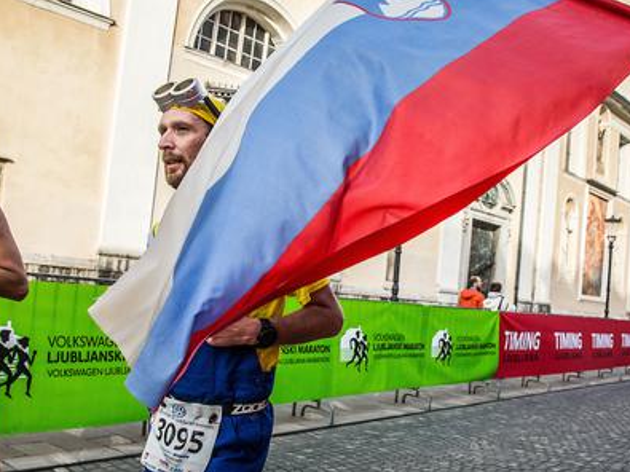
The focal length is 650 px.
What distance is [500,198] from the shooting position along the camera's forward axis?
929 inches

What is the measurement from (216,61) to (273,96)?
13207mm

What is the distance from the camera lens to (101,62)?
12741 mm

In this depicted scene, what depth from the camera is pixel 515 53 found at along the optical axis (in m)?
2.19

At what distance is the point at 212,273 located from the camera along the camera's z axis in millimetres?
1717

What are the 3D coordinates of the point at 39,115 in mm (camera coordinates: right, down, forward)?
(-5041, -2203, 11893)

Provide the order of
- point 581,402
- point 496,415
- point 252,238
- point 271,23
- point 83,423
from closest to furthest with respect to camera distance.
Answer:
point 252,238 → point 83,423 → point 496,415 → point 581,402 → point 271,23

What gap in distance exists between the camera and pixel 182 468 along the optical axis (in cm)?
189

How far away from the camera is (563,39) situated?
7.46ft

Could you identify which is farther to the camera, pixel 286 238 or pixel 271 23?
pixel 271 23

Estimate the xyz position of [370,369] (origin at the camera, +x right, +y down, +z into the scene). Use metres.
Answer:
(0.76, 1.79, 8.73)

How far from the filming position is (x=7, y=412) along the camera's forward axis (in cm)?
533

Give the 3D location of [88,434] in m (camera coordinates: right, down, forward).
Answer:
(-2.23, 1.96, 6.43)

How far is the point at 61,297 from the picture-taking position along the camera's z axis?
223 inches

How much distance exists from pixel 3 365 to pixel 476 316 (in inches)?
303

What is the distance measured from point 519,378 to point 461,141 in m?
13.2

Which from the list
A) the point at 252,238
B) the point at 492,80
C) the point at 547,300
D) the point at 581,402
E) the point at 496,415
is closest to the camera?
the point at 252,238

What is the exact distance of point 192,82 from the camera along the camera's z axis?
2.34m

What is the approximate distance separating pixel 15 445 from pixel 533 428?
618 cm

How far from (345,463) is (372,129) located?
475cm

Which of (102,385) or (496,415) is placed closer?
(102,385)

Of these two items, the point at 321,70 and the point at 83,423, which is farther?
the point at 83,423

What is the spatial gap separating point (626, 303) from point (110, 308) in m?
34.5
